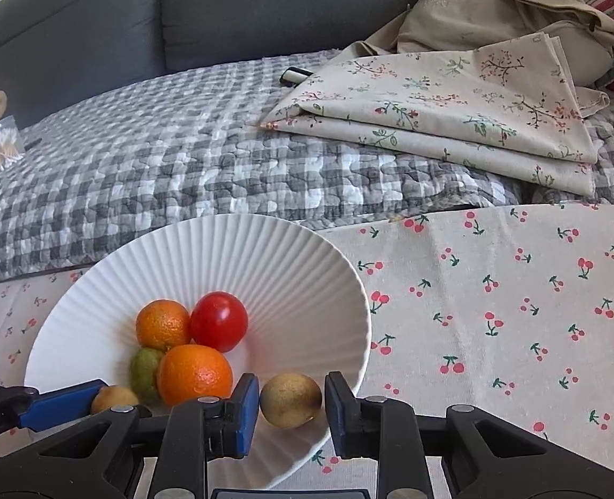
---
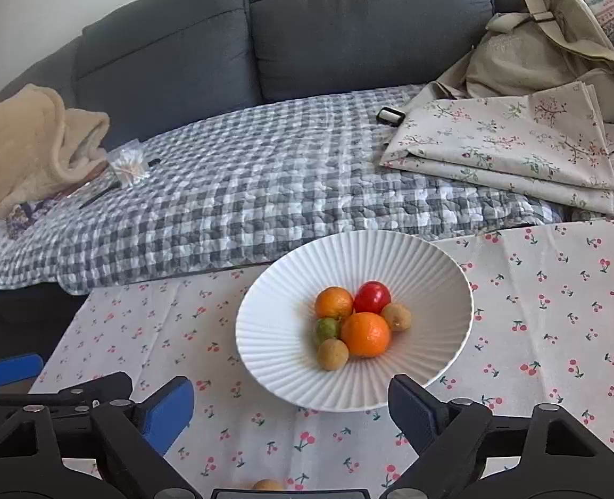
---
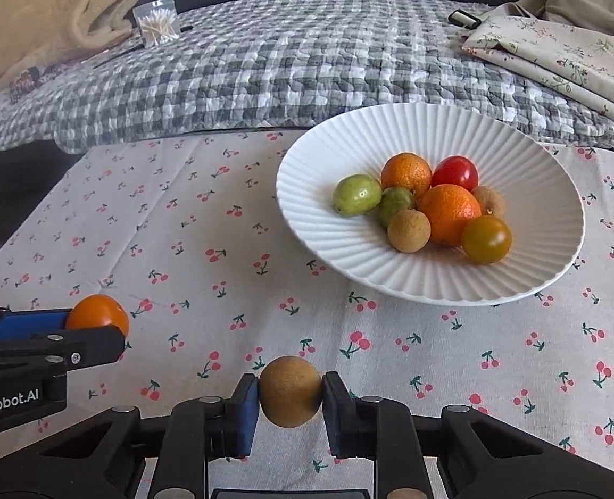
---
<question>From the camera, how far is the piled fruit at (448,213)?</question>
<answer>around 9.2 in</answer>
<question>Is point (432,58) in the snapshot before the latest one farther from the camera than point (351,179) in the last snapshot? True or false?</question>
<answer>true</answer>
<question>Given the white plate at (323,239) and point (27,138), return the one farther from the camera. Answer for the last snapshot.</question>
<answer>point (27,138)</answer>
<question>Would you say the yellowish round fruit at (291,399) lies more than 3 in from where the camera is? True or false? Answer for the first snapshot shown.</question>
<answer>true</answer>
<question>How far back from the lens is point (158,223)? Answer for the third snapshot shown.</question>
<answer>around 13.0 in</answer>
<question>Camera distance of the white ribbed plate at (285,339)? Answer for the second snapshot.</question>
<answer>around 14.2 in</answer>
